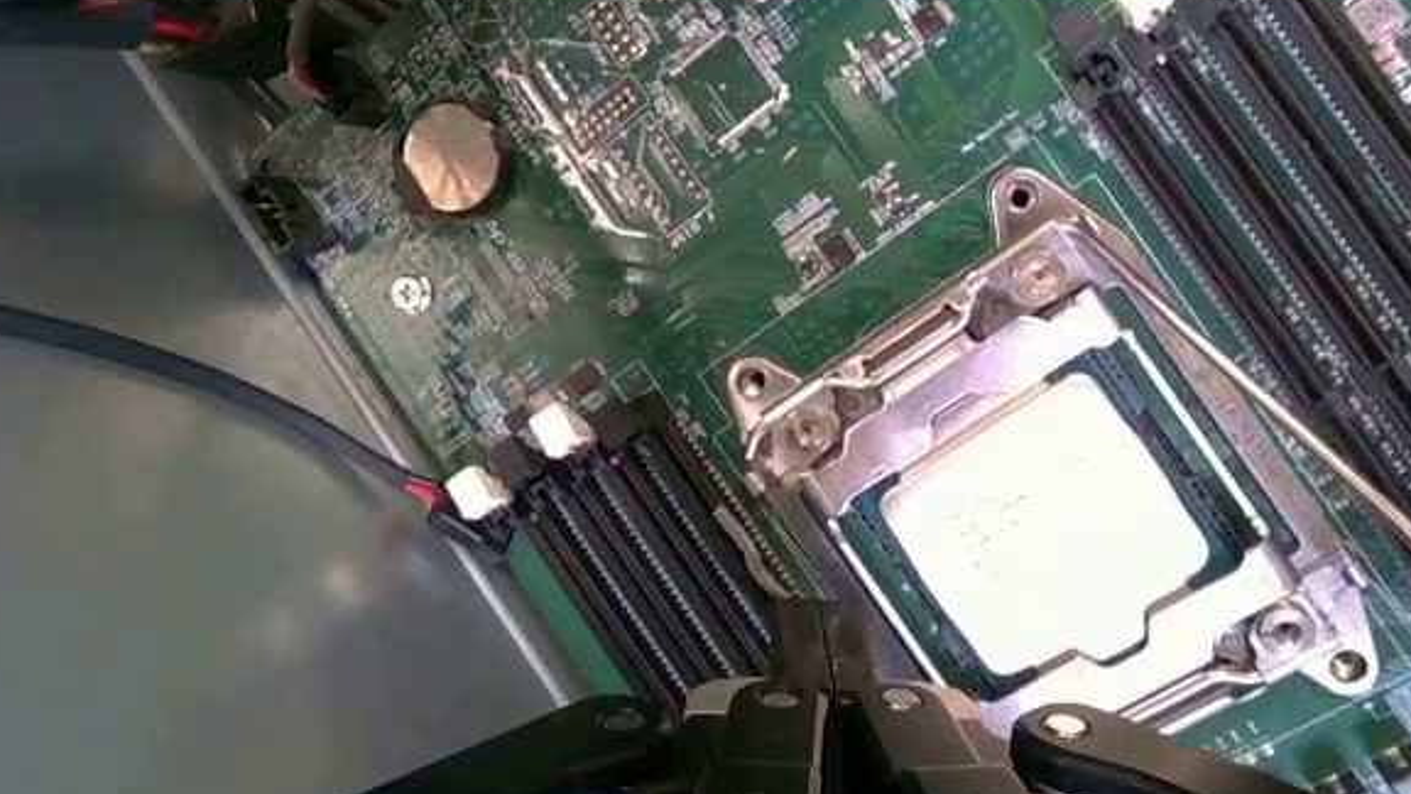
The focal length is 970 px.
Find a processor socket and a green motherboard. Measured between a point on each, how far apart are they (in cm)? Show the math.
Processor socket: at (1064, 508), depth ≈ 15.6 cm
Green motherboard: at (763, 145), depth ≈ 16.9 cm
Gap across the image ≈ 7.9 cm
Depth gap = 16.9 - 15.6 = 1.3 cm
Total distance = sqrt(gap across the image^2 + depth gap^2) = sqrt(7.9^2 + 1.3^2) = 8.0 cm
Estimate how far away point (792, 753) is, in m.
0.096
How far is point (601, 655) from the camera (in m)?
0.187
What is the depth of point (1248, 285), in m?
0.150
